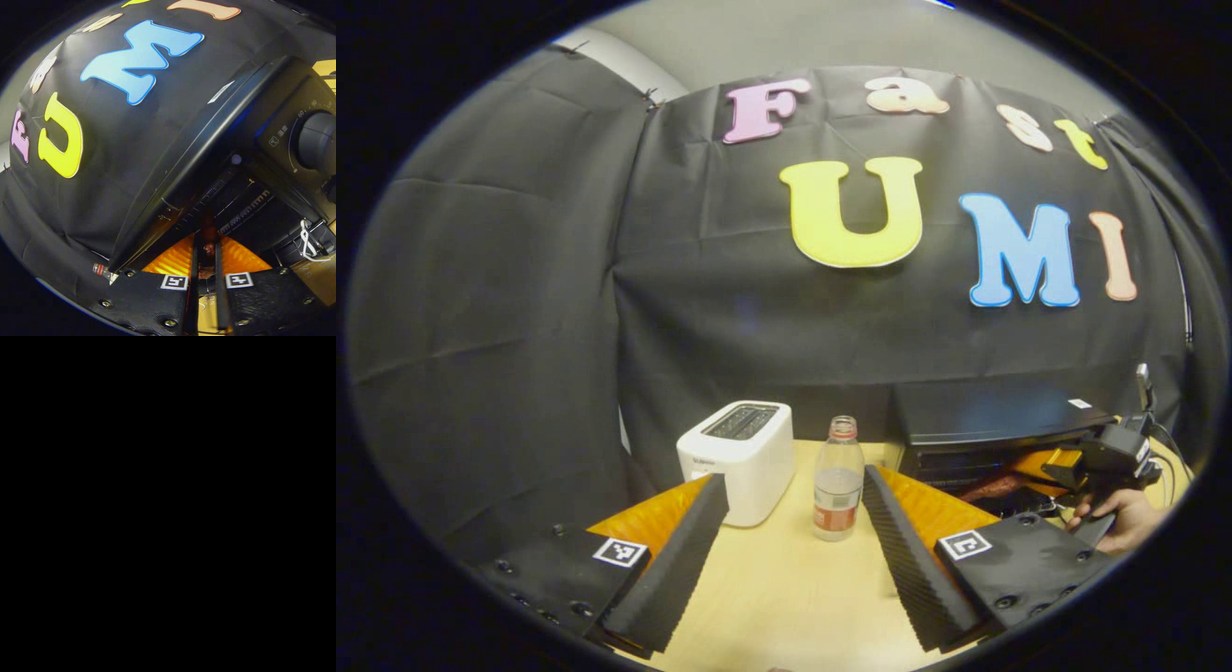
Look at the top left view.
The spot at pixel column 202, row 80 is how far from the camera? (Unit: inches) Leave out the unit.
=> 12.9
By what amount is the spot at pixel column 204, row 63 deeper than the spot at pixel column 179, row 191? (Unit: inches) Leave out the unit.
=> 9.4
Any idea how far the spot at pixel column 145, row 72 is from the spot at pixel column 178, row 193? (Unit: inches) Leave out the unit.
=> 16.9
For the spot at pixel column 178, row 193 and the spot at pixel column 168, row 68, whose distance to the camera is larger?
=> spot at pixel column 168, row 68
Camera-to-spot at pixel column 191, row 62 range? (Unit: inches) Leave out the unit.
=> 12.3
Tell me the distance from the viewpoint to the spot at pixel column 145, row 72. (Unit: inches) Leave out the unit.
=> 13.6
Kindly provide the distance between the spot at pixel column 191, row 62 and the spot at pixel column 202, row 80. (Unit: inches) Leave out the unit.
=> 2.9
